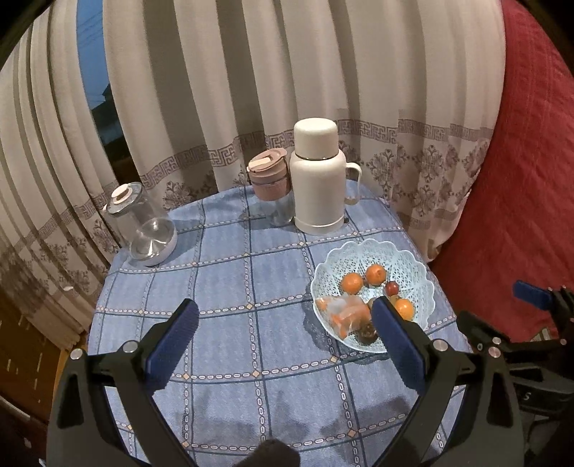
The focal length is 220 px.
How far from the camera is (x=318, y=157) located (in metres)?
0.39

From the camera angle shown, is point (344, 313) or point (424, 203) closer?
point (344, 313)

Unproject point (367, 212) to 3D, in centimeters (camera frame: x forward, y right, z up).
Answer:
(54.3, 21.3, 6.1)

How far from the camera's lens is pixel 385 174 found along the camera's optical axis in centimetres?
62.7

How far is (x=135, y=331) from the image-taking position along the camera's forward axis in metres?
0.36

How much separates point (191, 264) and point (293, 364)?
12.79 inches

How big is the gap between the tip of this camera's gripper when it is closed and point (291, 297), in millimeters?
281

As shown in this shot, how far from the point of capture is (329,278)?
15.44 inches

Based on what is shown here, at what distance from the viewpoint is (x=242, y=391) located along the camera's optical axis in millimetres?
282

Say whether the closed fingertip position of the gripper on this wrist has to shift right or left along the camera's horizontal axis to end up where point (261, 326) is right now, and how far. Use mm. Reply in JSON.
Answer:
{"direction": "left", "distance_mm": 42}

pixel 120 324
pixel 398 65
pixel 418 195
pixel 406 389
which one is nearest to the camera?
pixel 406 389

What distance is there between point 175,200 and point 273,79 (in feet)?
1.51

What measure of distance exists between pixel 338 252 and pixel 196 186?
49.6 cm

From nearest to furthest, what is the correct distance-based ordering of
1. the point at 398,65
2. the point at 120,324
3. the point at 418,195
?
the point at 120,324 < the point at 398,65 < the point at 418,195

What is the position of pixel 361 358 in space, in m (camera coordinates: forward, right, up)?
(0.299, 0.121, -0.194)

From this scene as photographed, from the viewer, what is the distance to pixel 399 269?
38.2cm

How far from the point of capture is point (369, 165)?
648mm

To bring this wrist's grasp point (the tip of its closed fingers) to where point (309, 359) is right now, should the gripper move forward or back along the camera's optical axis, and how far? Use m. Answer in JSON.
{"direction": "forward", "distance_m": 0.182}

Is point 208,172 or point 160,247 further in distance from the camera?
point 208,172

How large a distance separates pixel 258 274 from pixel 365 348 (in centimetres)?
25.3

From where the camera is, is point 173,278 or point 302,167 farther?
point 173,278

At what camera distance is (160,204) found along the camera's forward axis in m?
0.59

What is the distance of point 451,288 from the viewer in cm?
95.7

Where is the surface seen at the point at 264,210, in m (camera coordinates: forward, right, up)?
(0.588, -0.055, 0.069)

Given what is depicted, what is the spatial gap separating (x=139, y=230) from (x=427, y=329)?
71.7 centimetres

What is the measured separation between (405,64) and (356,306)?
27.25 inches

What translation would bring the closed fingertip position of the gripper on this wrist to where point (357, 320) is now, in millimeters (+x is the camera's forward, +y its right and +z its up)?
(172, 108, -92)
